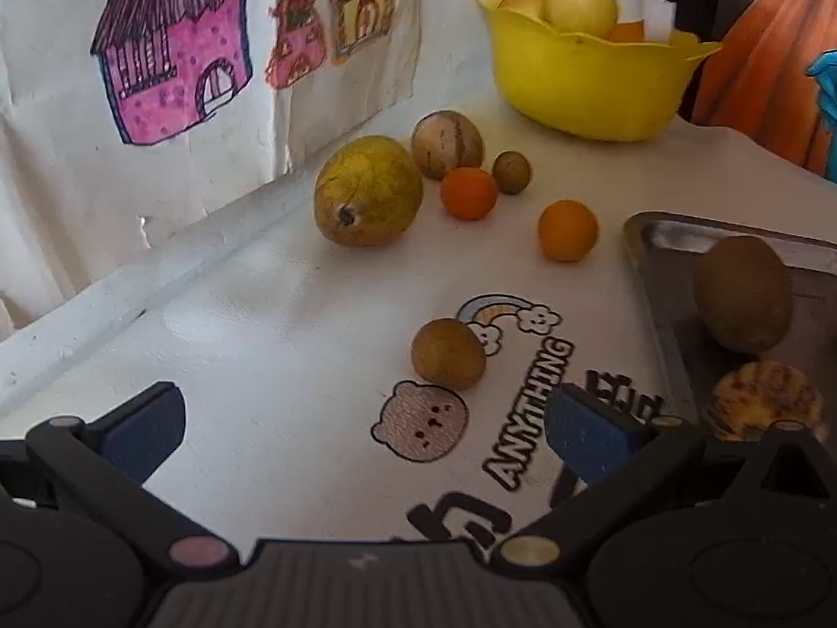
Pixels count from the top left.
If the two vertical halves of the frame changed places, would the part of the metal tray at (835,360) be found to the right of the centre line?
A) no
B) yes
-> A
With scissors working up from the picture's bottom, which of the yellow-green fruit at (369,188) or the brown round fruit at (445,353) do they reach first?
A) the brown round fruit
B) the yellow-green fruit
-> A
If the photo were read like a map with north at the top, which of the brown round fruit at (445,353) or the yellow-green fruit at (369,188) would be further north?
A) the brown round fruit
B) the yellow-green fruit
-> B
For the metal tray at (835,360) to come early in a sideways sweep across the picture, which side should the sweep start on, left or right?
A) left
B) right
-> B
